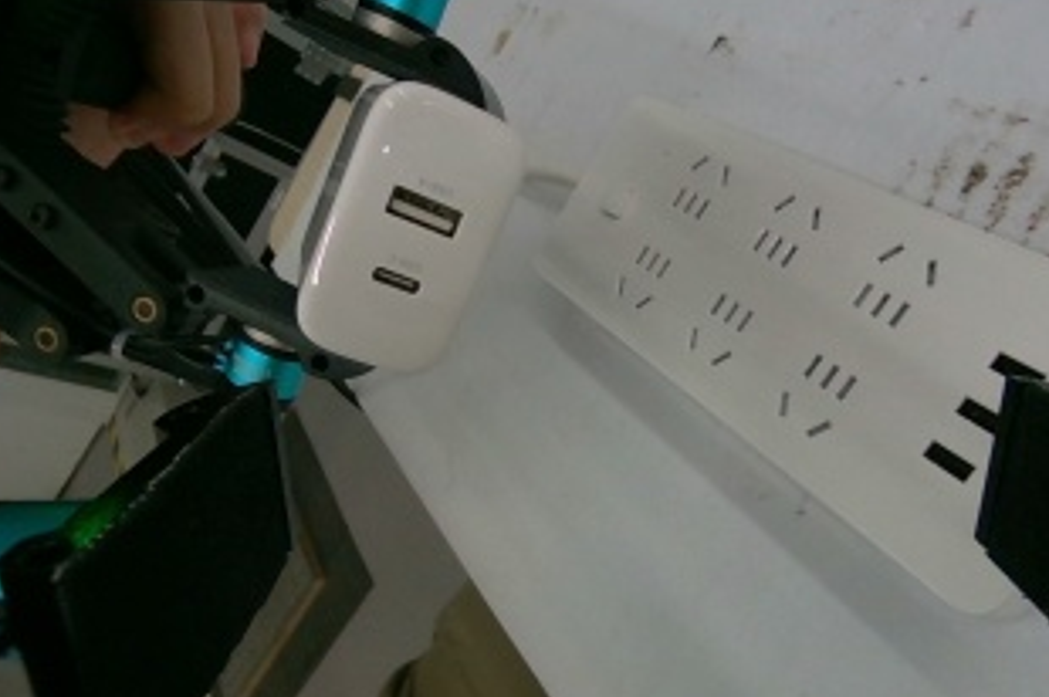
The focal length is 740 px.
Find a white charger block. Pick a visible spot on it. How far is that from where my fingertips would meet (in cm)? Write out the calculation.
Where the fingertips would meet: at (612, 404), depth ≈ 11.2 cm
White charger block: at (428, 167), depth ≈ 12.0 cm
Forward = object depth - fingertip depth = 12.0 - 11.2 = 0.8 cm
Right of the fingertips ≈ -2.9 cm
Down from the fingertips ≈ -3.8 cm
Straight-line distance = √(forward² + right² + down²) = √(0.8² + (-2.9)² + (-3.8)²) = 4.8 cm
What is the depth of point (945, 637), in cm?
20.4
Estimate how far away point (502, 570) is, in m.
0.323
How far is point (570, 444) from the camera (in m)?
0.317
